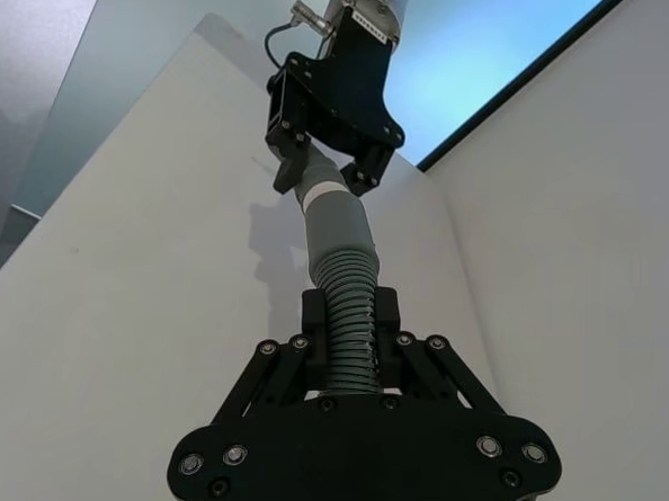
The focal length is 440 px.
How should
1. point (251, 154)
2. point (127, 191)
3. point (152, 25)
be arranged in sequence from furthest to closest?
point (152, 25)
point (251, 154)
point (127, 191)

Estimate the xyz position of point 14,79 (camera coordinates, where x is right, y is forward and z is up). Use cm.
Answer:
(-90.8, 123.2, 48.6)

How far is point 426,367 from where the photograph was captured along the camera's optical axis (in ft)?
0.481

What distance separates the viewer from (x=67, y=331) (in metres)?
0.256

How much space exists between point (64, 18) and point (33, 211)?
0.755 m

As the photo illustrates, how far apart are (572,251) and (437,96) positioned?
0.506m

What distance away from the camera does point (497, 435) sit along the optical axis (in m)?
0.112

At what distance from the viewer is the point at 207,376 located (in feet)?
0.965

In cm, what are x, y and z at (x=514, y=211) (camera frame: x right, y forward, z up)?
(30.7, 75.6, 6.8)

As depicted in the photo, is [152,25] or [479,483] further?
[152,25]

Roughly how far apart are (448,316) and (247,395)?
19.90 inches

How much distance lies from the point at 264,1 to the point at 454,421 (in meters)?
0.821

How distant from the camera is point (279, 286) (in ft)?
1.281

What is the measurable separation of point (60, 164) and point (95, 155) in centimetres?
81.4

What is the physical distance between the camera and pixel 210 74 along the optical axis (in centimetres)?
52.9

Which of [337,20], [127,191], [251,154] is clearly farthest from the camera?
[251,154]

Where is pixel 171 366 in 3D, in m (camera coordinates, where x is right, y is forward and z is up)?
(-0.104, 0.283, -0.074)

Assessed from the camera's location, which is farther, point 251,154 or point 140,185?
point 251,154

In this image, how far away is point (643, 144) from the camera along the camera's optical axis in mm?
621

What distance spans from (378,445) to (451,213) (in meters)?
0.830

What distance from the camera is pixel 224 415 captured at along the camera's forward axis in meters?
0.131

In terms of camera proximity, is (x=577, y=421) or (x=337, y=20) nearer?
(x=337, y=20)

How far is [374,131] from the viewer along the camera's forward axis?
273mm
